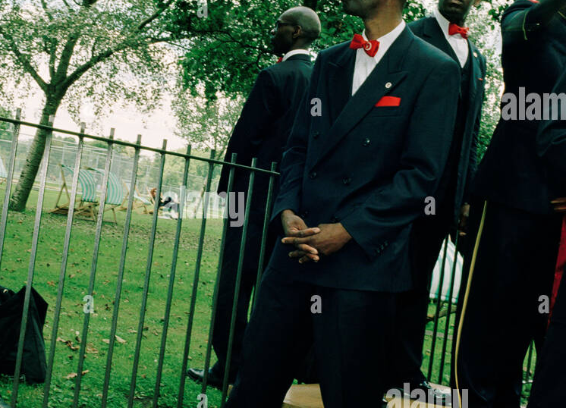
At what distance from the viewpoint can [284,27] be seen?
5.72 meters

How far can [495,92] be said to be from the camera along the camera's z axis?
25.2 meters

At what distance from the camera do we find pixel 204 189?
4.10 meters

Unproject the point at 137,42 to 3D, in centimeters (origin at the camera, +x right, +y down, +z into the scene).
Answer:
(-418, -465, 2195)

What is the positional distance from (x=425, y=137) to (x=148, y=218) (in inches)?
993

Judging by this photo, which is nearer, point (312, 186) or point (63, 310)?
point (312, 186)

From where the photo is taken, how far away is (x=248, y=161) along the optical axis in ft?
17.9

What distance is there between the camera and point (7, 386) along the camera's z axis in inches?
177

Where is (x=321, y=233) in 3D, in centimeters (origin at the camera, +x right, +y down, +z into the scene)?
(15, 12, 309)

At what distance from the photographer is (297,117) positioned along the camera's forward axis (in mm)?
3638

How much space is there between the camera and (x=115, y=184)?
20.7 meters

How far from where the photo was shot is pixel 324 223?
3.24 m

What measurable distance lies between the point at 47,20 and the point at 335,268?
2030 centimetres

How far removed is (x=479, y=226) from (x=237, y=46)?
35.2 feet

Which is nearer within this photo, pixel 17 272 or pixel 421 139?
pixel 421 139

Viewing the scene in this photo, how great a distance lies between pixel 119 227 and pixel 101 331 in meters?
12.5

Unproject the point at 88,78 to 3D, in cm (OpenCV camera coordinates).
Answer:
(-594, -384, 2313)

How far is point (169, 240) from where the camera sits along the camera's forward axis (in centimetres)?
1972

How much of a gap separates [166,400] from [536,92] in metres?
3.02

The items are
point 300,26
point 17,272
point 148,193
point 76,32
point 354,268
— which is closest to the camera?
point 354,268

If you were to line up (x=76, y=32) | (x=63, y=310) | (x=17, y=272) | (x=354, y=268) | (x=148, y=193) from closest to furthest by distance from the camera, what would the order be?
1. (x=354, y=268)
2. (x=63, y=310)
3. (x=17, y=272)
4. (x=76, y=32)
5. (x=148, y=193)

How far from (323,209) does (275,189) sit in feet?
5.16
